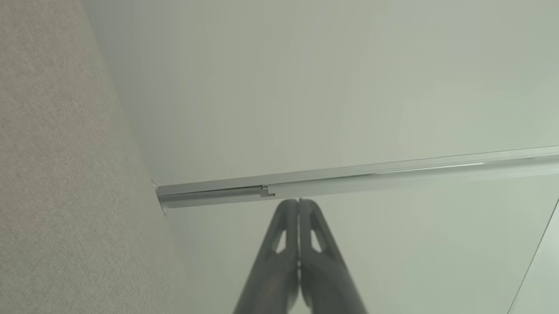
Depth-wise, of point (108, 77) and point (85, 80), the nearer is point (85, 80).
From the camera's viewpoint, the closer of point (40, 164) and point (120, 266) is point (40, 164).
From where the picture was taken, point (232, 4) is about 57.5 centimeters away.
Point (204, 181) is at a depth of 75.1 centimeters.
The distance from point (108, 77) to point (40, 164) is 15.3 centimeters.
The depth at point (518, 150) is 72.2 centimeters.
distance from point (204, 181) to point (85, 80) is roughly 45.8 centimeters
